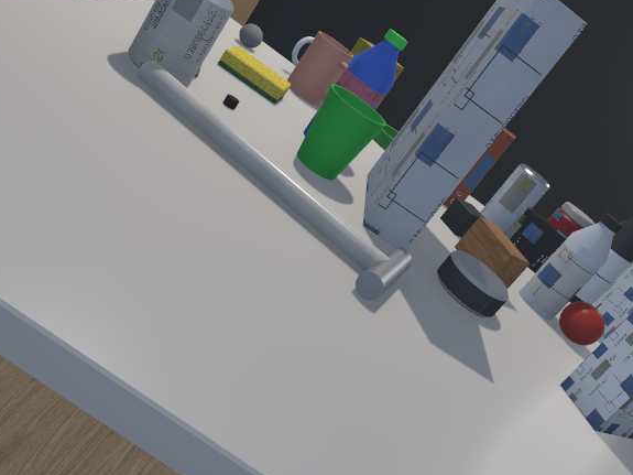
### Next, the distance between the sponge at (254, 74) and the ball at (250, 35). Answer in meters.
0.204m or so.

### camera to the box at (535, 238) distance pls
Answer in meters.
The camera is 1.038m from the box at (535, 238).

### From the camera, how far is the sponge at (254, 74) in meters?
The sponge at (254, 74) sits about 0.909m away.

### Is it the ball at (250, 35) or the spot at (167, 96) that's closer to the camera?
Pretty sure it's the spot at (167, 96).

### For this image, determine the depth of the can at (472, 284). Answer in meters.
Somewhere near 0.700m.

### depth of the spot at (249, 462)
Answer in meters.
Looks like 0.341m.

